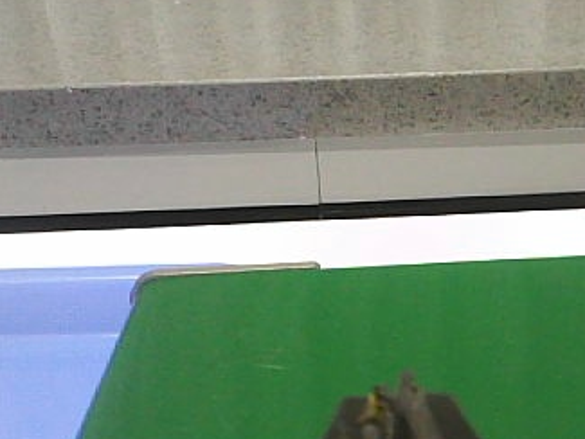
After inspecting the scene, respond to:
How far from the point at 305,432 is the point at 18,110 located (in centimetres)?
34.3

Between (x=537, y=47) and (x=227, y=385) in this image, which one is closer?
(x=227, y=385)

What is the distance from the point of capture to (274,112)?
0.543 meters

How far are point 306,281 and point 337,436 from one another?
10.44 inches

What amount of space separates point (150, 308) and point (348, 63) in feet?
0.820

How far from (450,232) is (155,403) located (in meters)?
0.276

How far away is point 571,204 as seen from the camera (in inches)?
22.10

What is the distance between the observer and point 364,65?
0.550 m

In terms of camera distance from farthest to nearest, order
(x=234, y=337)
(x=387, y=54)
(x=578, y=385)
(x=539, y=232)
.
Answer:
1. (x=387, y=54)
2. (x=539, y=232)
3. (x=234, y=337)
4. (x=578, y=385)

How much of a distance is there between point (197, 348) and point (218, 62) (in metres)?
0.283

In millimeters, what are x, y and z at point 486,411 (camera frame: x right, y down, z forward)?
(64, 63, 284)

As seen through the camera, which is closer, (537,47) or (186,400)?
(186,400)

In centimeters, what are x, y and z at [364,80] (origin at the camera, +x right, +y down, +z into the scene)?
(4.3, -8.4, 53.0)

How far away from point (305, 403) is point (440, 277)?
3.70 inches

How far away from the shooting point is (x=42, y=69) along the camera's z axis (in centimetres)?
58.3

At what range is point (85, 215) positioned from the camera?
0.592 meters

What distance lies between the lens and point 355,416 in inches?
4.32

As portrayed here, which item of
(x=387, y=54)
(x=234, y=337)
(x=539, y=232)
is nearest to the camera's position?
(x=234, y=337)

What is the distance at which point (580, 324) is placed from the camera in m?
0.322

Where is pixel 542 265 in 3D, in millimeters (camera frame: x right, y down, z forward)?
(105, 19, 363)

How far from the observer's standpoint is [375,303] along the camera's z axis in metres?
0.349

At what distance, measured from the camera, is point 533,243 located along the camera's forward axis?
0.511 meters
